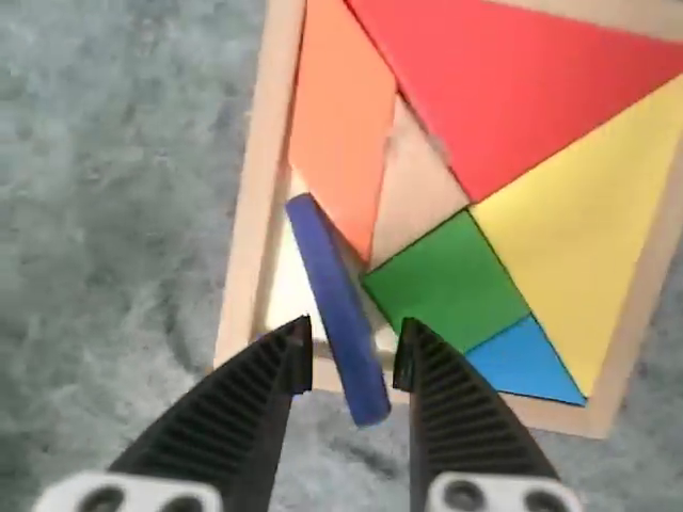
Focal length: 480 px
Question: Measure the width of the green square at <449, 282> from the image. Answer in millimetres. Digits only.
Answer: 36

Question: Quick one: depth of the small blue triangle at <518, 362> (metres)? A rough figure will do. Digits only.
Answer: 0.15

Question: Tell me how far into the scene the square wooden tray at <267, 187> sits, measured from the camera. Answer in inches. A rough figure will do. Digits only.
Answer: 5

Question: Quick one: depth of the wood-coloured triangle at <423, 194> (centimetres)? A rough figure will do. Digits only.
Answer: 14

